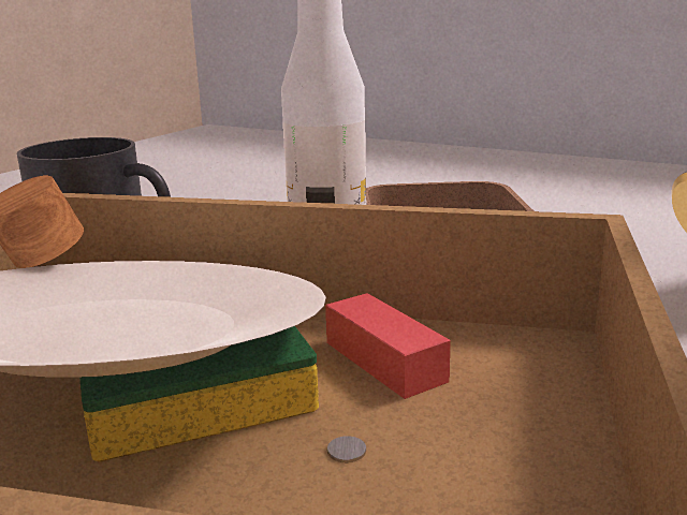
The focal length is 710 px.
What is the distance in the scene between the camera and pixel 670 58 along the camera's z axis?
2.691 feet

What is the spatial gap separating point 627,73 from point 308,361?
26.41 inches

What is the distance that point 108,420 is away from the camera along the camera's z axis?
0.319 m

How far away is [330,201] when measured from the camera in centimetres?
51.2

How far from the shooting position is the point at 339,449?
327 mm

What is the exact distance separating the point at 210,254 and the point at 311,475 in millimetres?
207

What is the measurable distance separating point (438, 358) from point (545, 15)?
0.644 meters

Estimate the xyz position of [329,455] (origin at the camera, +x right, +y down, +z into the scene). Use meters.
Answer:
(-0.007, 0.090, 0.325)

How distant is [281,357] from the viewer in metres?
0.346

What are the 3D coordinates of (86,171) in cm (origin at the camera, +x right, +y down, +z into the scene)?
(-19.7, -6.6, 54.8)

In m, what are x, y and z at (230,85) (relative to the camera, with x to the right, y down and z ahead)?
(-0.184, -0.280, 1.161)

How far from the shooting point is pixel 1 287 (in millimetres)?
395

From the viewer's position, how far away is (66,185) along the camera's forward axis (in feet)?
1.795

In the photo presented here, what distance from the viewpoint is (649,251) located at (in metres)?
0.574

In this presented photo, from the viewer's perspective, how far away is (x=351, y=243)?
17.81 inches

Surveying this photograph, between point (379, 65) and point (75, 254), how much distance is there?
62.4 centimetres
